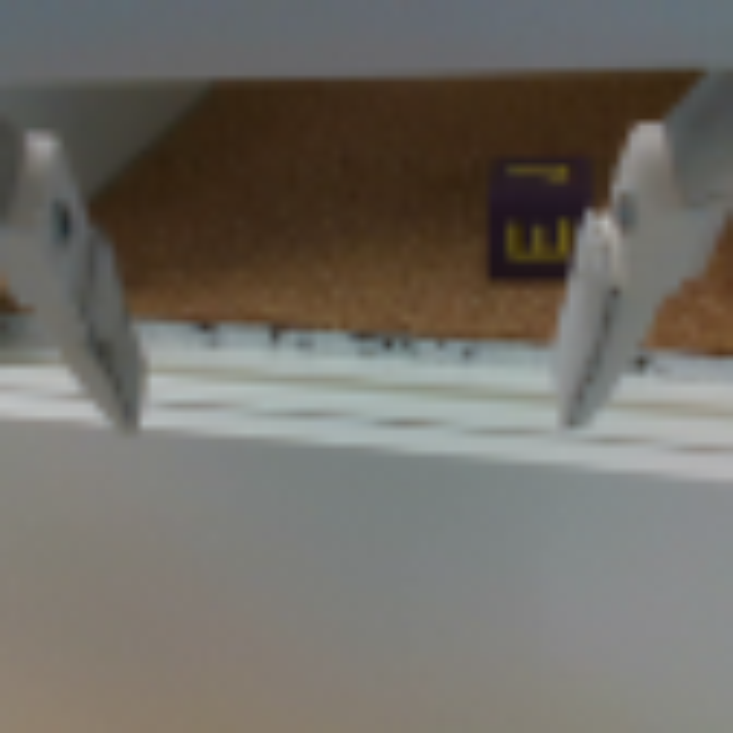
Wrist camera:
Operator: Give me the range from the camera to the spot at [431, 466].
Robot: 0.28 m
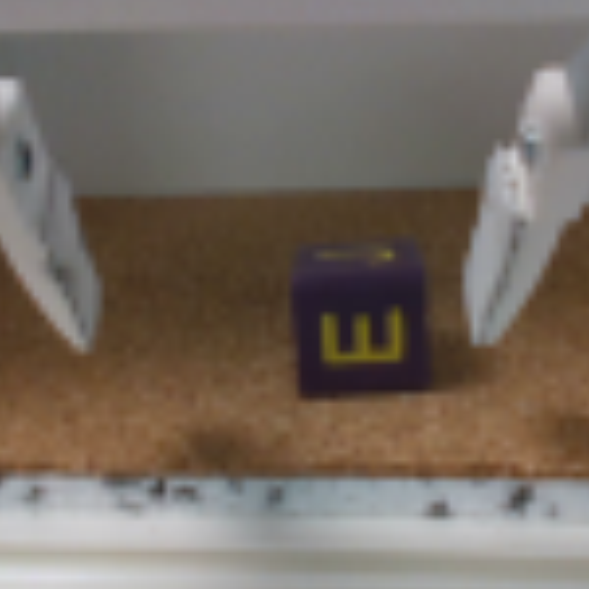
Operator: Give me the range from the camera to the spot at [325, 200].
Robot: 0.44 m
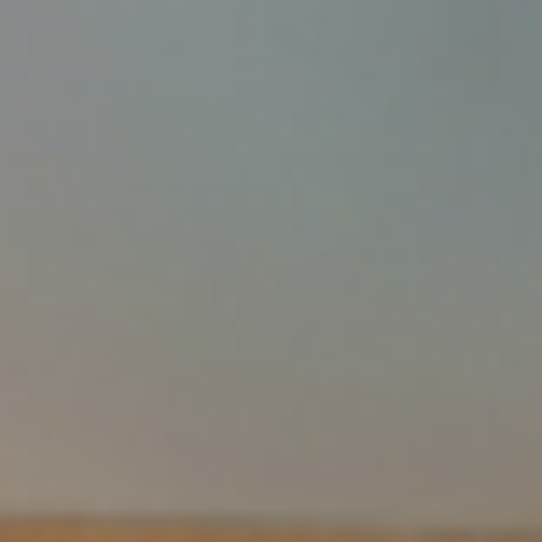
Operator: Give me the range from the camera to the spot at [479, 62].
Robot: 0.39 m
